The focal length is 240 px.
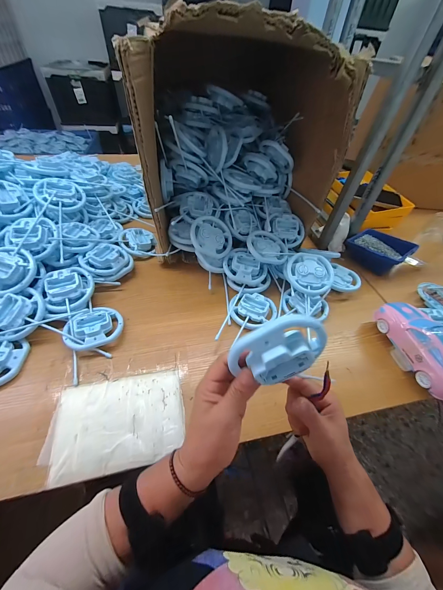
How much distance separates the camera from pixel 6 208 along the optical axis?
1.716ft

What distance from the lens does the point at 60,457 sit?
1.125ft

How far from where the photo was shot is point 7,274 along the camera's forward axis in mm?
454

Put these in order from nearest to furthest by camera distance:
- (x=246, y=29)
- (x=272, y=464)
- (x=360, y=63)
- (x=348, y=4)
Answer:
(x=246, y=29) < (x=360, y=63) < (x=348, y=4) < (x=272, y=464)

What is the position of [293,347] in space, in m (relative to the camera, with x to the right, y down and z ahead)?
(0.067, 0.049, 0.222)

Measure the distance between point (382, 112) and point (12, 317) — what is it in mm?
795

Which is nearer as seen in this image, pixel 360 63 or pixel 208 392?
pixel 208 392

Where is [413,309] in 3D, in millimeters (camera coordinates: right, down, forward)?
(378, 28, 464)

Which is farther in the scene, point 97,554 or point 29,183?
point 29,183

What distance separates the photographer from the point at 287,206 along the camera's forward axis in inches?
25.33

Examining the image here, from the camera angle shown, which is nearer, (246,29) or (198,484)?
(198,484)

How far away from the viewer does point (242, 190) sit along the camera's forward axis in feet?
1.93

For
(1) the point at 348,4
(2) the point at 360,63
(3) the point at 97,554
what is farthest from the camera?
(1) the point at 348,4

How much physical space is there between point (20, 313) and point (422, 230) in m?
0.96

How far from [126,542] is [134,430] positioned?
148mm

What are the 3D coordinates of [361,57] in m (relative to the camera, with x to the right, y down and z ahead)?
(0.230, -0.389, 0.388)

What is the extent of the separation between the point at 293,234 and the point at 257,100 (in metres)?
0.41

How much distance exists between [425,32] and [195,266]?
562 mm

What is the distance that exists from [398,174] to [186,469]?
1096mm

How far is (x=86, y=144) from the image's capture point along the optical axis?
2.19 m

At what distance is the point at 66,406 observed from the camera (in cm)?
38.8

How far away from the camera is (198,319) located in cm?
52.4

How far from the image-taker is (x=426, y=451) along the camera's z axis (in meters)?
1.02
